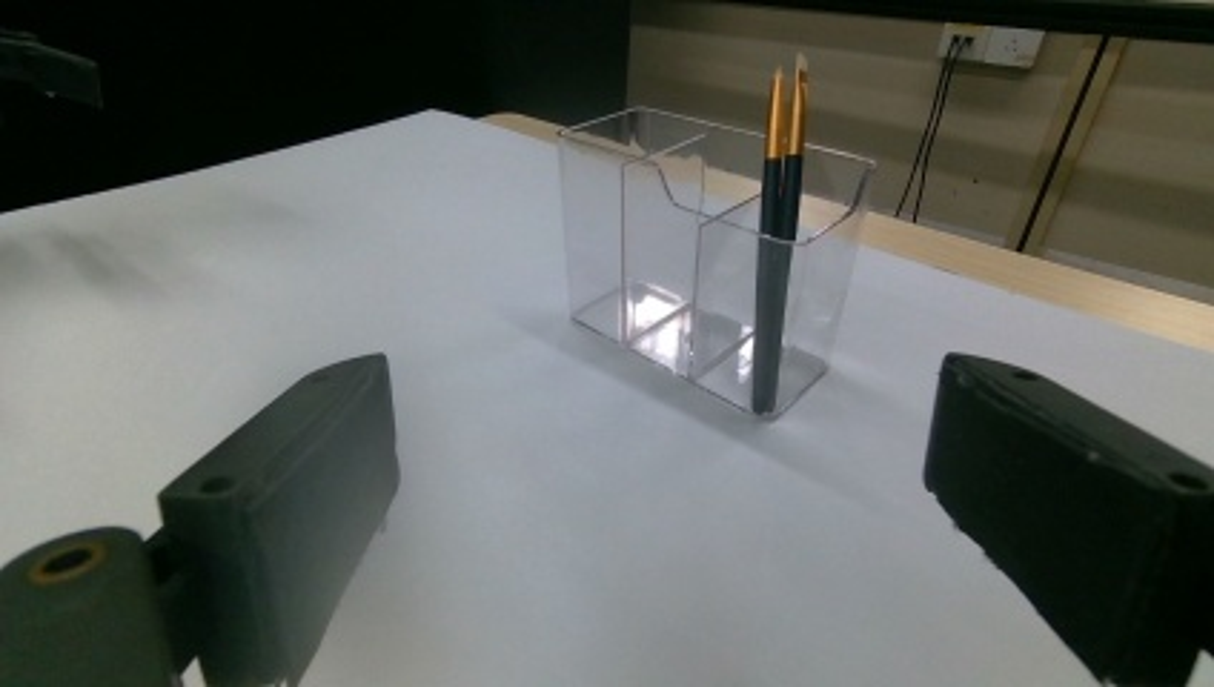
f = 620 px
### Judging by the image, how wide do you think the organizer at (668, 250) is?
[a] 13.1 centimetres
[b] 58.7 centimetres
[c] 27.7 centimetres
[a]

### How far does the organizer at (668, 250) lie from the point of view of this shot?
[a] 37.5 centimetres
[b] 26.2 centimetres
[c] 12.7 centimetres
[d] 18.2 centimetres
[b]

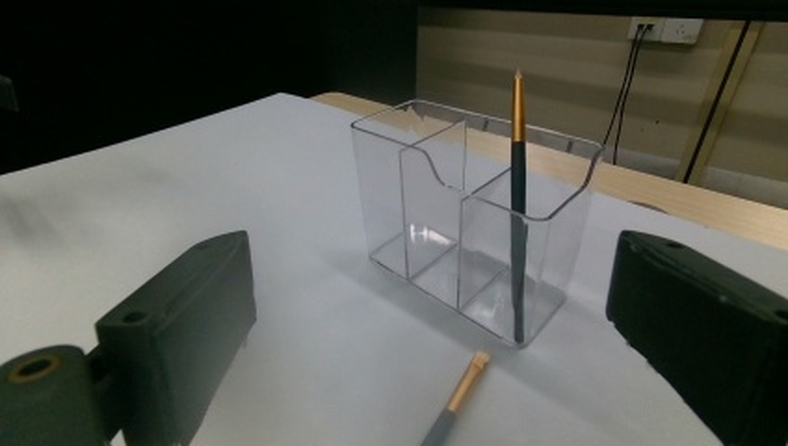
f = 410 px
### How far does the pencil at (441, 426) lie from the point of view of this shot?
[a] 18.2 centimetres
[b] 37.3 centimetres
[a]

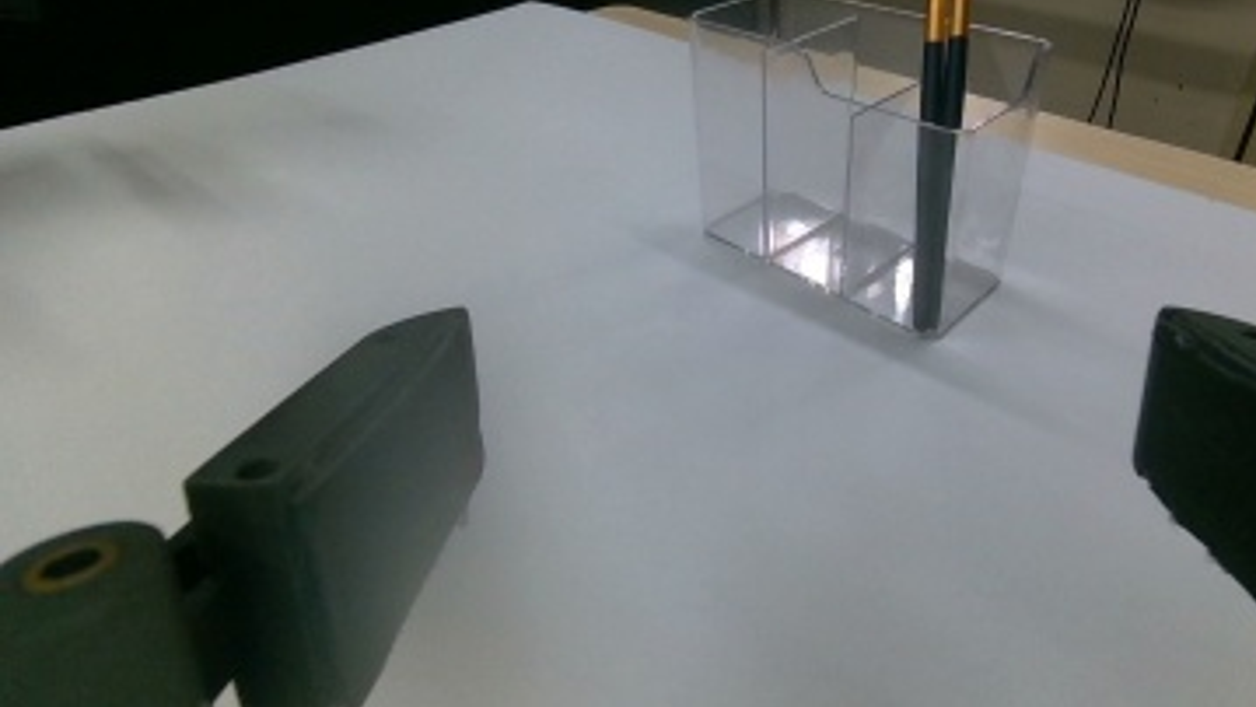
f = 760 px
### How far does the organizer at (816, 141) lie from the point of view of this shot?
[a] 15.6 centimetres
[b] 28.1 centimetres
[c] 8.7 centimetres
[b]

